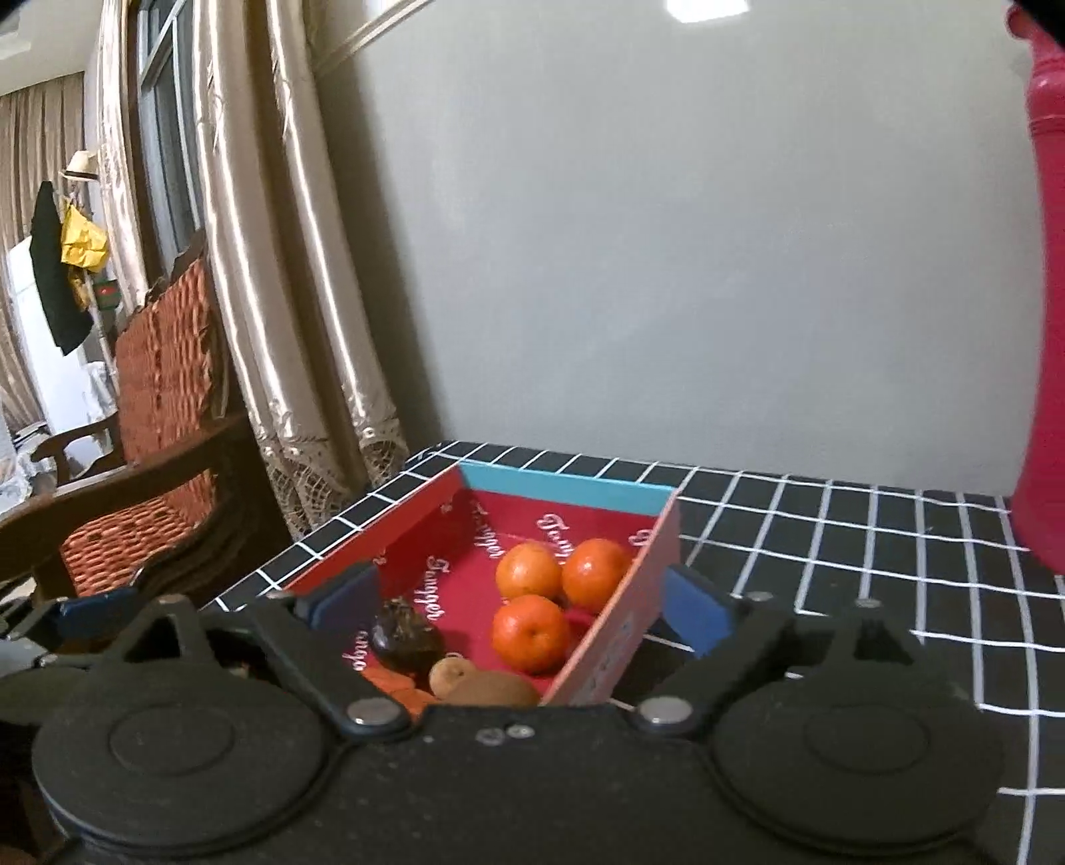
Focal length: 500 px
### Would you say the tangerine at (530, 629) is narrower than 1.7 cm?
no

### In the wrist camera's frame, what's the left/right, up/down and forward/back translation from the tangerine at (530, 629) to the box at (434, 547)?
6.7 cm to the left, 1.9 cm up, 11.5 cm forward

